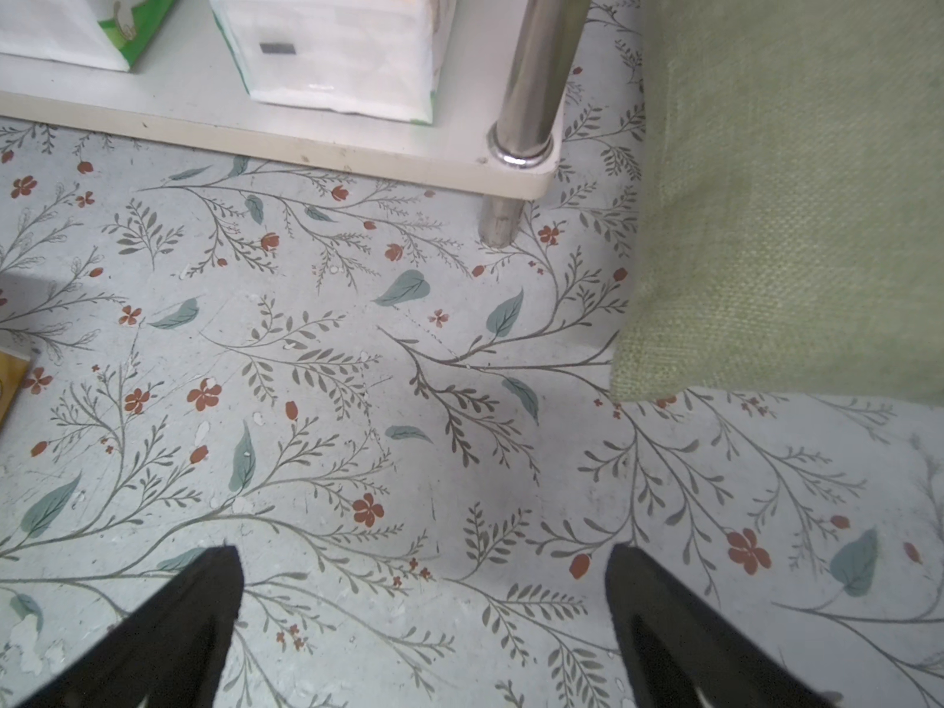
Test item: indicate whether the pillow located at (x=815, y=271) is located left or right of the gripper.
Right
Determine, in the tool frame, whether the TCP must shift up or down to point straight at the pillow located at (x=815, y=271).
Up
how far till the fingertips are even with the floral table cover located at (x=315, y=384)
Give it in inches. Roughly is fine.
Around 5 in
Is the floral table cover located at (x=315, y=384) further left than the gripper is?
Yes
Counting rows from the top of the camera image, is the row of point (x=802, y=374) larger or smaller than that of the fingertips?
Smaller
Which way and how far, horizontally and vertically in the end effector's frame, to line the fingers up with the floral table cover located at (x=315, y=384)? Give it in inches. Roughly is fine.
2 in to the left / 1 in down
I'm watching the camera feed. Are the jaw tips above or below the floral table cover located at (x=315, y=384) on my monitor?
Below
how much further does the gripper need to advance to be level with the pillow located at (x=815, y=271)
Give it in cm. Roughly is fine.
Around 6 cm
